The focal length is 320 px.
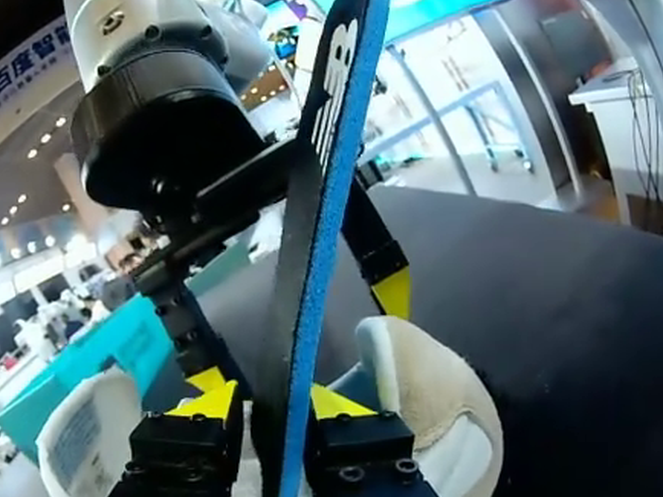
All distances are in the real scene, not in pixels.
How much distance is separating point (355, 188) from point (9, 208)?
739.1cm

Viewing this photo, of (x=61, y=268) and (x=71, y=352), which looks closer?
(x=71, y=352)

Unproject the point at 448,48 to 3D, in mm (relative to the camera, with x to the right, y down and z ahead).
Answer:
(1367, -2140, 2870)

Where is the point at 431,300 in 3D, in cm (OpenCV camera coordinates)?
(10.3, 5.1, 31.6)

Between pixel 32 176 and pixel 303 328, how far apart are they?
7.40 m

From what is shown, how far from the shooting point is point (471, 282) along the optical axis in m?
0.30

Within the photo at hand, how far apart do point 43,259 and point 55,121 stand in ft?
9.05

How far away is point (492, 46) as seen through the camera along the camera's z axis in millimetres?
1362

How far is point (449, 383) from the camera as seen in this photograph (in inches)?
3.69

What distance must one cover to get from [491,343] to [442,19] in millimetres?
1534

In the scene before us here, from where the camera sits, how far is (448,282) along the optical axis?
32.6 cm

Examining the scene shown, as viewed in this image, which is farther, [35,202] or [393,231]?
[35,202]

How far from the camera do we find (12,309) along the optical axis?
348.7cm

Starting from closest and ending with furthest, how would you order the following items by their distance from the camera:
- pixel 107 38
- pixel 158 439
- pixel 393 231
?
pixel 158 439 < pixel 107 38 < pixel 393 231

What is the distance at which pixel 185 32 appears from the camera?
5.50 inches

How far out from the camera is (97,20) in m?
0.12

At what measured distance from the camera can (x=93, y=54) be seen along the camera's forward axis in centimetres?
12.3

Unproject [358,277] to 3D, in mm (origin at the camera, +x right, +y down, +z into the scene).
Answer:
(39, 41, 464)

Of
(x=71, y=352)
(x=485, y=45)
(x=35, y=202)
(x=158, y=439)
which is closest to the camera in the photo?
(x=158, y=439)

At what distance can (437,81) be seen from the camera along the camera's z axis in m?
3.35

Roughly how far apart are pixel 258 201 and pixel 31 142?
7106 millimetres

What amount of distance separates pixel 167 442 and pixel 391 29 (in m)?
1.56

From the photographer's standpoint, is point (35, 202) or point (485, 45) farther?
point (35, 202)
